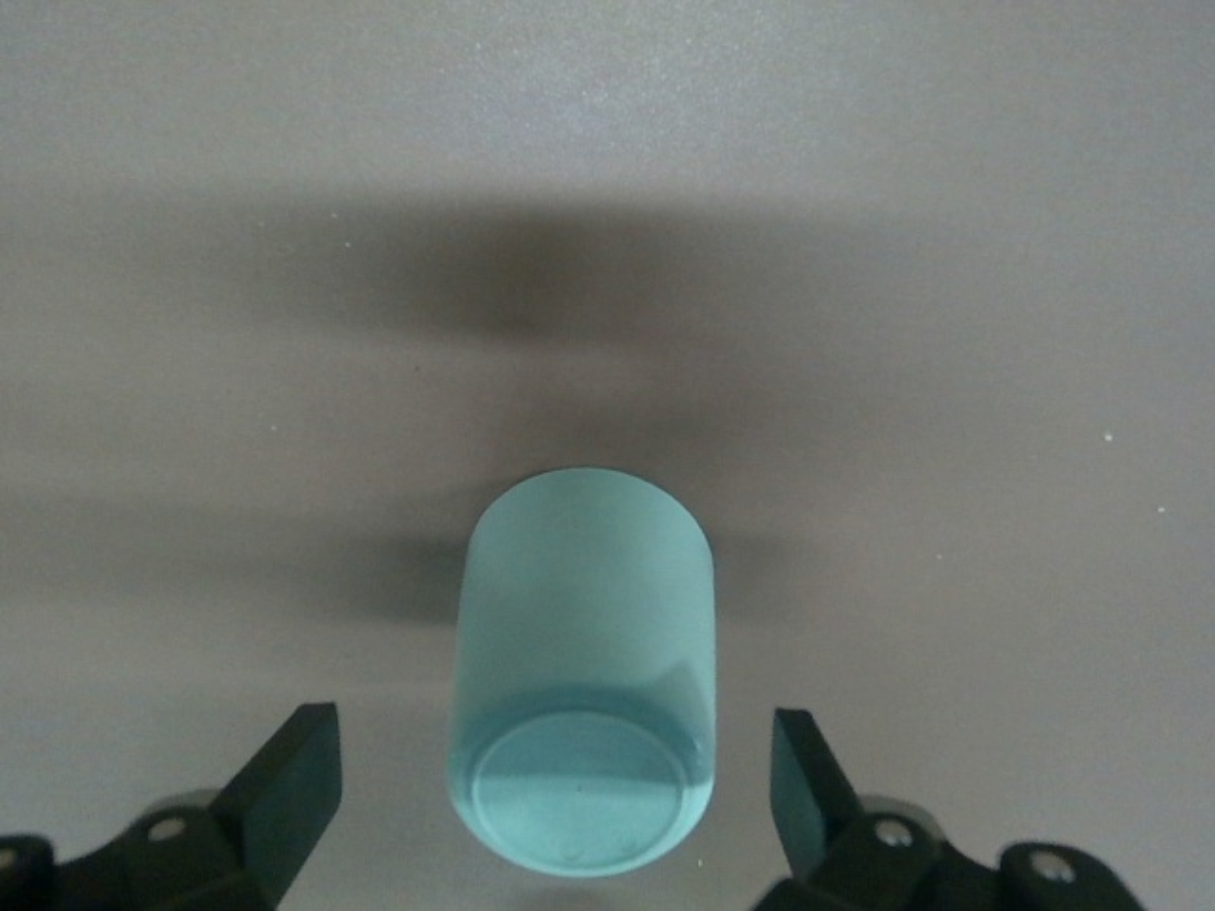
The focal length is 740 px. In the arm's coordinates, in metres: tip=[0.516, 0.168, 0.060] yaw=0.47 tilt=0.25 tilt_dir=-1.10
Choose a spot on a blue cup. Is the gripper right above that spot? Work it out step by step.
Blue cup: at (583, 725)
Going straight down, the gripper lands at: (563, 725)
Offset right in the picture ≈ 0.005 m
Offset up in the picture ≈ 0.015 m
Picture right, in the arm's axes = (cos(yaw), sin(yaw)) = (cos(0.47), sin(0.47)) = (0.892, 0.453)
Picture up, in the arm's axes = (-sin(yaw), cos(yaw)) = (-0.453, 0.892)
Move = offset right * picture right + offset up * picture up = 0.005 * (0.892, 0.453) + 0.015 * (-0.453, 0.892) = (-0.002, 0.016) m
New position = tip + move = (0.516, 0.168) + (-0.002, 0.016) = (0.514, 0.184) m
Length of the move = sqrt((-0.002)^2 + 0.016^2) = 0.016 m
Lined up (within 0.02 m)? 0.016 < 0.02, so yes
